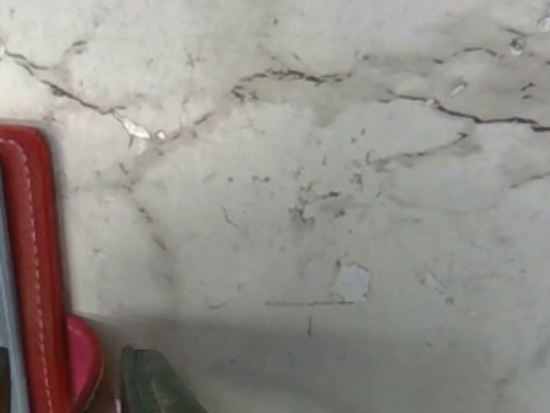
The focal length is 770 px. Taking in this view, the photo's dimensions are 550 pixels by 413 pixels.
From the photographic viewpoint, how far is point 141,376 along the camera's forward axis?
0.121m

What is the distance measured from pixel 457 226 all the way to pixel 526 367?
0.027m

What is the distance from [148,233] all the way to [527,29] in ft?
0.242

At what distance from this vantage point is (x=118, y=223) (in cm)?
15.3

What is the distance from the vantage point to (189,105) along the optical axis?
141 mm

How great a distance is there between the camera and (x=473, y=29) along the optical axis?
4.87 inches

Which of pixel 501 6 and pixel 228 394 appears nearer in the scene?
pixel 501 6

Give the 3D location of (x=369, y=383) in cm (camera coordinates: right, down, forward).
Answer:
(1.7, 3.3, 14.8)

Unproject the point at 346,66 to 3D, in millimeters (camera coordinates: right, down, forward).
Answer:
(11, -22, 131)

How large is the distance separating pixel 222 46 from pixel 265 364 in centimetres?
6.2

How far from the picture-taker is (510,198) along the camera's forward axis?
5.13 inches

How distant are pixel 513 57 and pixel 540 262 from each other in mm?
32

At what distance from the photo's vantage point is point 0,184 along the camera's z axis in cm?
15.2

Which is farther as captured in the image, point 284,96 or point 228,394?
point 228,394

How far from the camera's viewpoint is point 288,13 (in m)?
0.131

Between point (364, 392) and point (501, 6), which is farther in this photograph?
point (364, 392)

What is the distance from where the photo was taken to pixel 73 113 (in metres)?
0.148

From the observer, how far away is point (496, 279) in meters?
0.135

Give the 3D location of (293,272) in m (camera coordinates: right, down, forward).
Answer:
(0.003, 0.012, 0.145)

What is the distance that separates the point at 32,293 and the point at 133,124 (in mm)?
45
